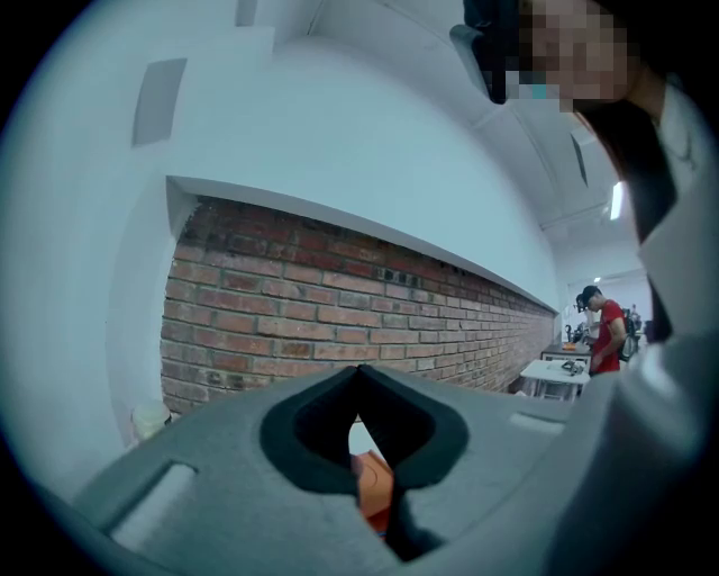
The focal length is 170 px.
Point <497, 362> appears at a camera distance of 1009 millimeters.
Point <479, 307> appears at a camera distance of 929 millimeters.
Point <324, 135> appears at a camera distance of 438 millimeters.
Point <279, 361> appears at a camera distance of 456 millimeters.
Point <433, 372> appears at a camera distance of 704 millimeters.
